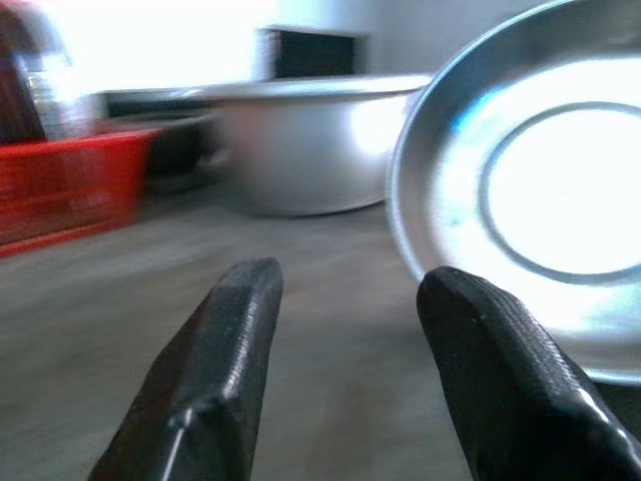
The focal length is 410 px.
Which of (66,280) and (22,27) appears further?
(22,27)

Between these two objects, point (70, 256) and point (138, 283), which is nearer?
point (138, 283)

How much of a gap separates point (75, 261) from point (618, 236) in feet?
1.11

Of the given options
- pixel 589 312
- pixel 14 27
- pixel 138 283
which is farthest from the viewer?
pixel 14 27

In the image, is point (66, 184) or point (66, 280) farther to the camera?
point (66, 184)

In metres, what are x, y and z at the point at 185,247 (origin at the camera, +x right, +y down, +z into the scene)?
(-0.112, 0.005, 0.326)

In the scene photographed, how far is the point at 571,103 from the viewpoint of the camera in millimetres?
184

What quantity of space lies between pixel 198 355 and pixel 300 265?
22.2 cm

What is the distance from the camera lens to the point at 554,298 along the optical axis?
0.17m

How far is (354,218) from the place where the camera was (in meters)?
0.38

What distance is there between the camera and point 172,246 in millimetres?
330

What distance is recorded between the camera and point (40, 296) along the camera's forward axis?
9.94 inches

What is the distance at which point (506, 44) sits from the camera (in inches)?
6.71

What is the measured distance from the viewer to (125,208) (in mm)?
363

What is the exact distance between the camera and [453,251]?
0.19 m

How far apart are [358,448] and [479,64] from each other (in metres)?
0.16

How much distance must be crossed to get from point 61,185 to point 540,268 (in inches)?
13.25

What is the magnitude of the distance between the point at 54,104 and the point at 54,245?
114mm

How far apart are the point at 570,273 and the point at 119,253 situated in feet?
0.99

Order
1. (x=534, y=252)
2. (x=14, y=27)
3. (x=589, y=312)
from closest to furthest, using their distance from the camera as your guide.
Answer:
1. (x=589, y=312)
2. (x=534, y=252)
3. (x=14, y=27)

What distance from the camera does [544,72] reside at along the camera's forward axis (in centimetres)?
18.7

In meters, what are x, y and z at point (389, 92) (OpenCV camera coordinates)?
(0.053, -0.122, 0.338)

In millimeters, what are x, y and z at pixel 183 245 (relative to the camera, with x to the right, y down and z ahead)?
(-114, 4, 329)
